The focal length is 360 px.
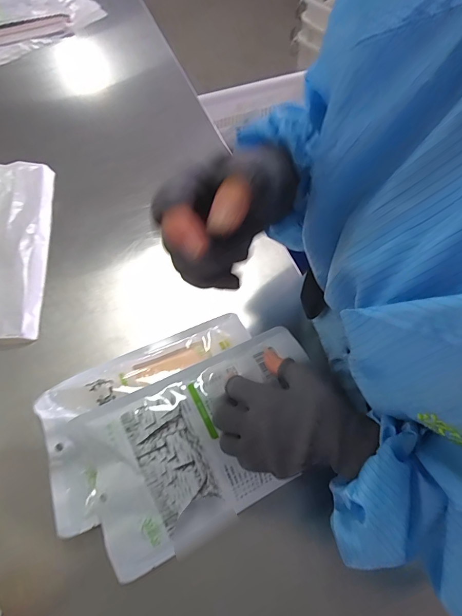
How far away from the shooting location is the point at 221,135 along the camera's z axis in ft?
3.907

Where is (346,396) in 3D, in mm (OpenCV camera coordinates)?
(134, 102, 423)

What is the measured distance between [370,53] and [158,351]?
1.143 ft

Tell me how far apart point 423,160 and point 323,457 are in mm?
238

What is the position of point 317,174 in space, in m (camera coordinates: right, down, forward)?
(0.061, -0.094, 0.257)

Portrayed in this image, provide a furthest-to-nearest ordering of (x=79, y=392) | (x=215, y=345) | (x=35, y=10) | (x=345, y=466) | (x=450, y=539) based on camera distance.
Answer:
(x=35, y=10)
(x=215, y=345)
(x=79, y=392)
(x=345, y=466)
(x=450, y=539)

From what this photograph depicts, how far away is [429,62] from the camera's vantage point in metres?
0.190

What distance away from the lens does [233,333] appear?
453 mm

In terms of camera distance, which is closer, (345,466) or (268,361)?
(345,466)

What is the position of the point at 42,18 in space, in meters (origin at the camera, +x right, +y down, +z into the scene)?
(-0.411, -0.633, 0.795)

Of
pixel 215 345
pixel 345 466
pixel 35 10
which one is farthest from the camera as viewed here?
pixel 35 10

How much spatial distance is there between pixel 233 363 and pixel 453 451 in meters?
0.210

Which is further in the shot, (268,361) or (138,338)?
(138,338)

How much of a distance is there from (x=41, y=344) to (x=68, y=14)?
80.4 centimetres

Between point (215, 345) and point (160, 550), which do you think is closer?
point (160, 550)

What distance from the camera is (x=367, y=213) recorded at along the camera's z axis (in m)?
0.243

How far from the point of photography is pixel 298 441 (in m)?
0.308

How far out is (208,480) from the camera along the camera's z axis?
13.79 inches

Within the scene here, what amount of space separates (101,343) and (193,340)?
0.117 meters

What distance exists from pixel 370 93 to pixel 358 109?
0.010 metres

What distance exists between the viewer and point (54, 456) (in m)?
0.364

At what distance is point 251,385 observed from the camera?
340 mm

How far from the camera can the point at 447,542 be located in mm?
262
